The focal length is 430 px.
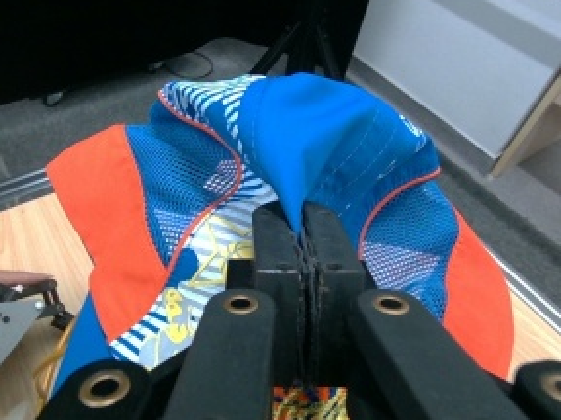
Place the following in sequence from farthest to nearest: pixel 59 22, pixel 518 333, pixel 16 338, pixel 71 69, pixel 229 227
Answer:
pixel 71 69 → pixel 59 22 → pixel 518 333 → pixel 16 338 → pixel 229 227

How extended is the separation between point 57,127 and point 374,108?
1.593 meters

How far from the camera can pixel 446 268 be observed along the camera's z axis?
0.491ft

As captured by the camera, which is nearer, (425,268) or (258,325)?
(258,325)

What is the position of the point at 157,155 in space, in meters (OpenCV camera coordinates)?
(-0.046, -0.020, 0.157)

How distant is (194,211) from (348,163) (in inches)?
2.11

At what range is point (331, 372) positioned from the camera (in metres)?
0.083

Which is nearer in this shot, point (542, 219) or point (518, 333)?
point (518, 333)

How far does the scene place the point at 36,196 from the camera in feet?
4.022

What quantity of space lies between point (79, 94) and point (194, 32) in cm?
52.0

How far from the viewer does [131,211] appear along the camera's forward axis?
5.86 inches

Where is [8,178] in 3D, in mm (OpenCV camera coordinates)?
(-863, -99, 1294)

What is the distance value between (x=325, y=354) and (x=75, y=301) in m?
0.414

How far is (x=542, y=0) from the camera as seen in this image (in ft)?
3.953

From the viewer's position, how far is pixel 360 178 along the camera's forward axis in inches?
5.66

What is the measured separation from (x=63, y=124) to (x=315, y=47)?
95.3cm

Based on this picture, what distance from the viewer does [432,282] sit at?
14.5 centimetres

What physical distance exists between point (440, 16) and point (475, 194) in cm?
61.5

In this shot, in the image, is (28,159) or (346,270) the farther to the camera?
(28,159)

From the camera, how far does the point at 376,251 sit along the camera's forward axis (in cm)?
15.0

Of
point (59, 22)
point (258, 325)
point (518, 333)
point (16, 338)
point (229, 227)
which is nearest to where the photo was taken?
point (258, 325)

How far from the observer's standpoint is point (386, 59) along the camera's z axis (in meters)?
1.708

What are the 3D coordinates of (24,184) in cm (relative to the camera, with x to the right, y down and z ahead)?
(-78.1, -7.7, 124.7)
